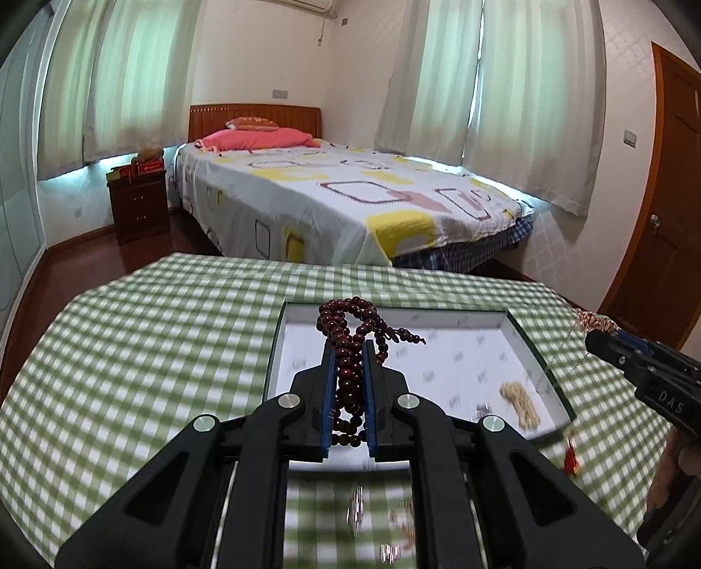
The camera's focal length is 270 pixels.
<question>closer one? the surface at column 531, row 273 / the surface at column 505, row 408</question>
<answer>the surface at column 505, row 408</answer>
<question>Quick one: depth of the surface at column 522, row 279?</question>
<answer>1567 millimeters</answer>
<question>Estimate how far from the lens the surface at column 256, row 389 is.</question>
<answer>257 millimeters</answer>
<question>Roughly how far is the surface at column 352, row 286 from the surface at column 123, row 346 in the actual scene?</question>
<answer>365 millimeters</answer>
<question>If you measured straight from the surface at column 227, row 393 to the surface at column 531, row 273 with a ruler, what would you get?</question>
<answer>1854 millimeters</answer>
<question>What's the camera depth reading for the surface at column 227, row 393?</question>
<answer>246 millimeters</answer>
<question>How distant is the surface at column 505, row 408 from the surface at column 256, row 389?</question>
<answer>280 millimeters</answer>
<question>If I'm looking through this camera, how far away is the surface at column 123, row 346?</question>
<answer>257 millimeters</answer>
